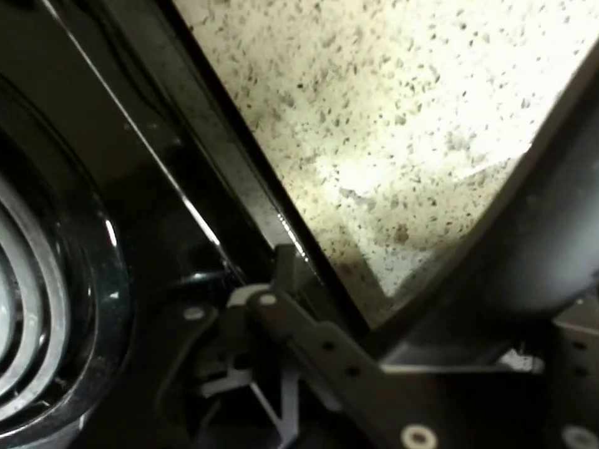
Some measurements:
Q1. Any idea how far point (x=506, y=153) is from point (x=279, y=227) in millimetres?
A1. They're about 123 mm apart.

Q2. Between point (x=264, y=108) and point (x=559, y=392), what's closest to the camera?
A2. The nearer one is point (x=559, y=392).

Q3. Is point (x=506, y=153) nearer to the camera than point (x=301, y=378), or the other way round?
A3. Pretty sure it's point (x=301, y=378).

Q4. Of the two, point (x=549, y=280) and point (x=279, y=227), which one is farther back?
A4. Probably point (x=279, y=227).

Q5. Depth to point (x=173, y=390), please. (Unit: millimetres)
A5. About 89 mm.

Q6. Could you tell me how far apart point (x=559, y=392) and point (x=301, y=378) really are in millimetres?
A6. roughly 48 mm

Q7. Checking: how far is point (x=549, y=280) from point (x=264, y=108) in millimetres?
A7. Just about 161 mm.

